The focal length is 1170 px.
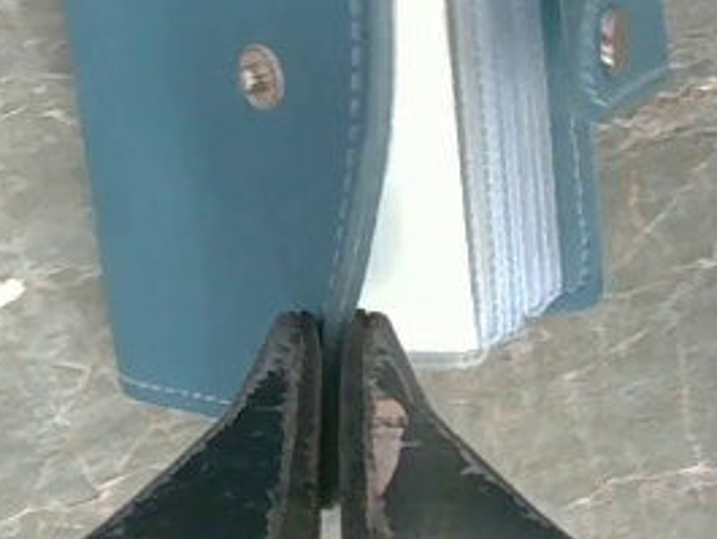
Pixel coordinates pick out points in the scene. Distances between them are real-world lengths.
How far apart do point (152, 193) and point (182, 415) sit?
0.054m

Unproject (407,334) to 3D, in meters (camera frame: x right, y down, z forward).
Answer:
(0.007, 0.009, 0.165)

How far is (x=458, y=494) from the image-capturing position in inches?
3.61

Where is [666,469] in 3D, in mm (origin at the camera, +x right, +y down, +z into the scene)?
(58, 37, 224)

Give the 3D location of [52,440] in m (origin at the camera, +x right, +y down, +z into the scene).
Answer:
(-0.054, 0.030, 0.206)

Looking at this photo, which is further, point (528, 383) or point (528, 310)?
point (528, 383)

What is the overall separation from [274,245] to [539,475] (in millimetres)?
93

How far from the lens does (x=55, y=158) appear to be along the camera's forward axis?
0.195 meters

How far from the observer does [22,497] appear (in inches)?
8.18

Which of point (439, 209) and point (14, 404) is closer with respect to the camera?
point (439, 209)

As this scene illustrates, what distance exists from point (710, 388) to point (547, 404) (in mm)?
31

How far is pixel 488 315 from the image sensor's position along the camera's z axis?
162 mm

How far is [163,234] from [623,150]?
8.6 cm

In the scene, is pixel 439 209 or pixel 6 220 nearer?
pixel 439 209

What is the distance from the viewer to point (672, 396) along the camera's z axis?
22.0 cm

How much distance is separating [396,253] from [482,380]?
0.209ft

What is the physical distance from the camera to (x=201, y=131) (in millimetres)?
155

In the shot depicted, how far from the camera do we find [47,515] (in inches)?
8.24

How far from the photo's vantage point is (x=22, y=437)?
0.205 m

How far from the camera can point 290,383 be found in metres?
0.119
